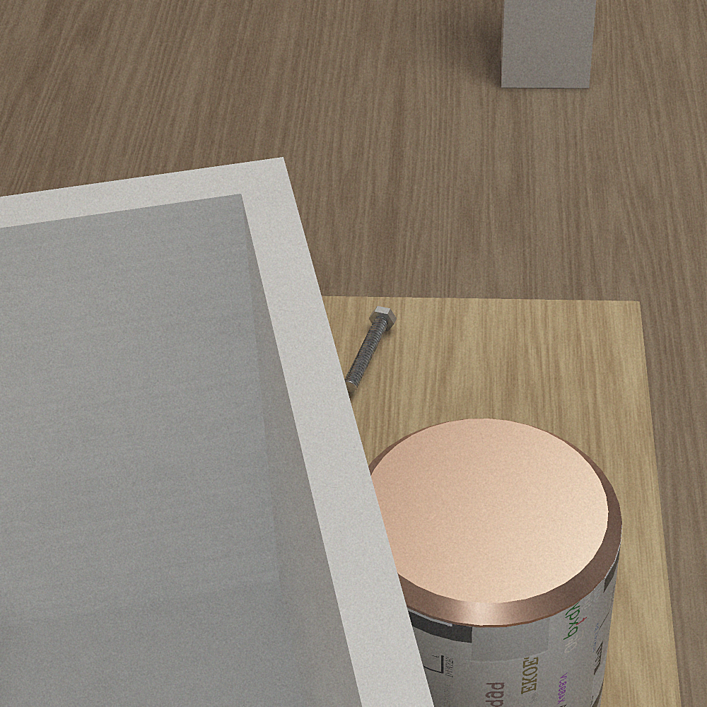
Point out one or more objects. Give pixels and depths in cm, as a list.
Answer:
- can (503, 561): 42.4 cm

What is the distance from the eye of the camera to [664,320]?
1.647 meters

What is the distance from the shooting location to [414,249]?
174.2cm

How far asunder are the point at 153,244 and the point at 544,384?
0.224m

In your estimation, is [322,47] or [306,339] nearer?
[306,339]

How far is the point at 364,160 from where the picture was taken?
186.1 cm

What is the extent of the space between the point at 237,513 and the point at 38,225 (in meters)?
0.136

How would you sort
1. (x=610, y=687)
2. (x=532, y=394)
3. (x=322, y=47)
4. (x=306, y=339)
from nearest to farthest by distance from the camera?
(x=306, y=339) < (x=610, y=687) < (x=532, y=394) < (x=322, y=47)

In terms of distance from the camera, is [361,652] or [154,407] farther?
[154,407]

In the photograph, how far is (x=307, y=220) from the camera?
1785 millimetres

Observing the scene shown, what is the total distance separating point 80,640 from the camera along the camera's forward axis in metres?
0.542

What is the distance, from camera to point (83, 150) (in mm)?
1892

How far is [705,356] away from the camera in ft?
5.272

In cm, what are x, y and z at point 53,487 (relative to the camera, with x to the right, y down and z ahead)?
(-9.4, 4.2, 50.7)

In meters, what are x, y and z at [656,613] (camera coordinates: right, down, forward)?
(0.102, 0.087, 0.547)

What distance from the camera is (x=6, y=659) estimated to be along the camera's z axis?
21.16 inches

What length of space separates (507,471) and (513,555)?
0.097 ft

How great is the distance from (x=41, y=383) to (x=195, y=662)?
0.116 m
